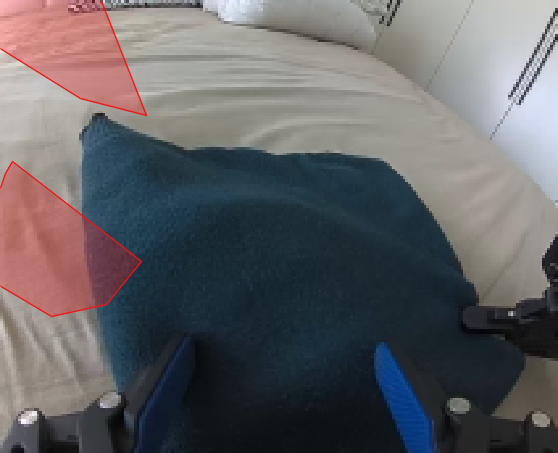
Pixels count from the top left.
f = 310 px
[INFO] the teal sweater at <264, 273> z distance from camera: 14.1 cm
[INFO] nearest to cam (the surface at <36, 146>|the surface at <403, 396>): the surface at <403, 396>
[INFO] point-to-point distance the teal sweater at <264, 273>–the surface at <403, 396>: 8.2 cm
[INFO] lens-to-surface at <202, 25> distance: 74.7 cm
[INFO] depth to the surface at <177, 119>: 27.8 cm
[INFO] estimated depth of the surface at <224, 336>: 11.9 cm
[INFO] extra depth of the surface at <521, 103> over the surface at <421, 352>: 107.0 cm
